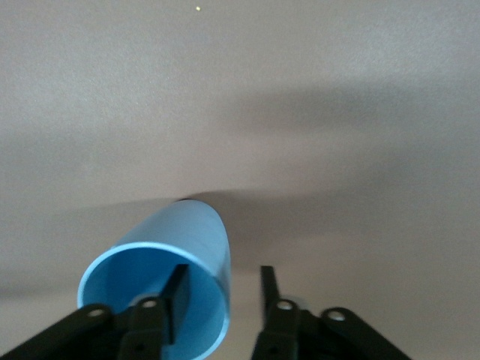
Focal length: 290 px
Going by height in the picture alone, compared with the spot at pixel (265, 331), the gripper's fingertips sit higher.
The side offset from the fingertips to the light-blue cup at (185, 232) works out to 0.021 m left.
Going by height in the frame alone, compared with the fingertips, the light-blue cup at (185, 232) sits higher.
